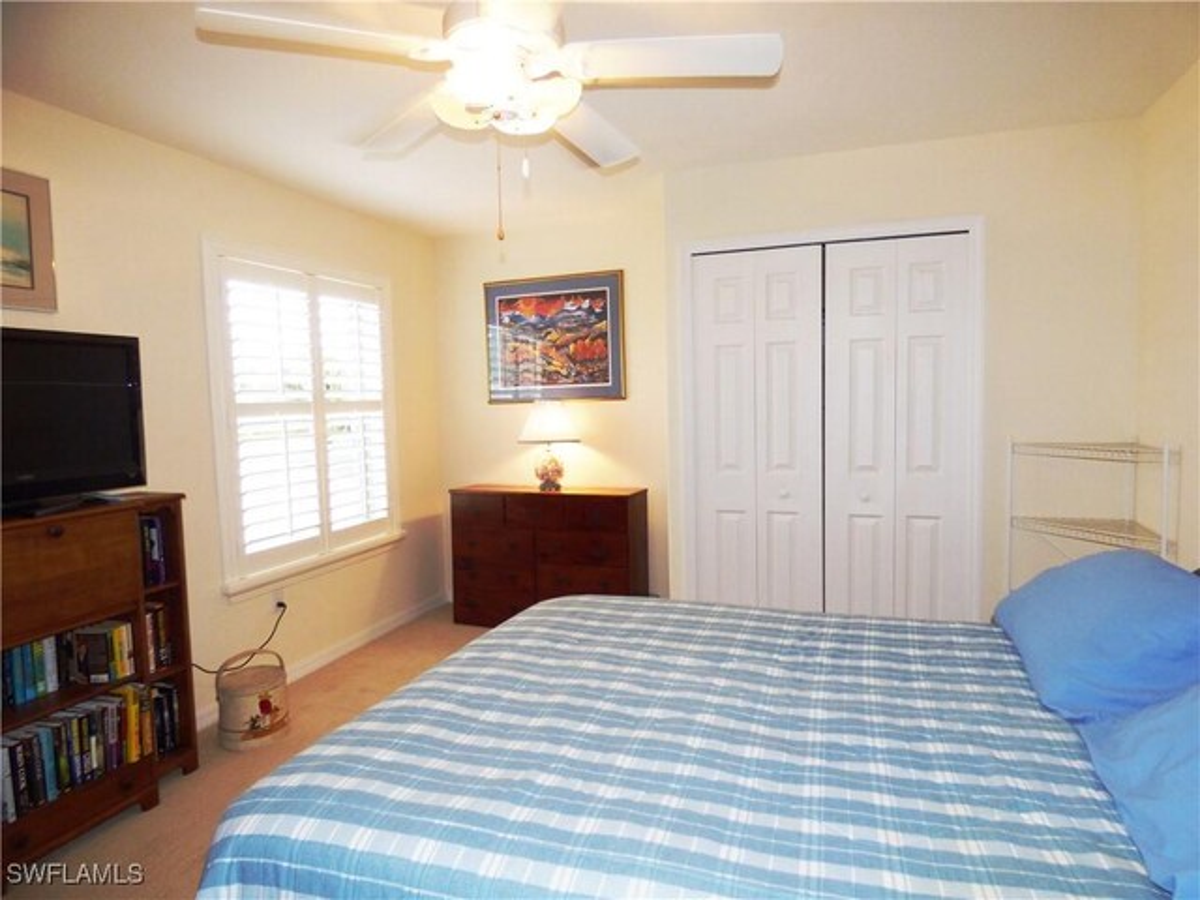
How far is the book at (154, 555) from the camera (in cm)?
246.1
